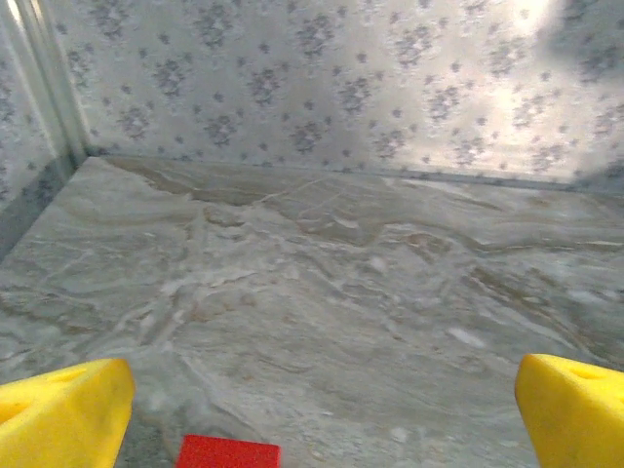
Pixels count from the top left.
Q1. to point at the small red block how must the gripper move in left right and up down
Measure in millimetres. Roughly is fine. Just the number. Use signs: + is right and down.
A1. [-56, 147]

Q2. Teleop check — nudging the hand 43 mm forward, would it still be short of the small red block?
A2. Yes.

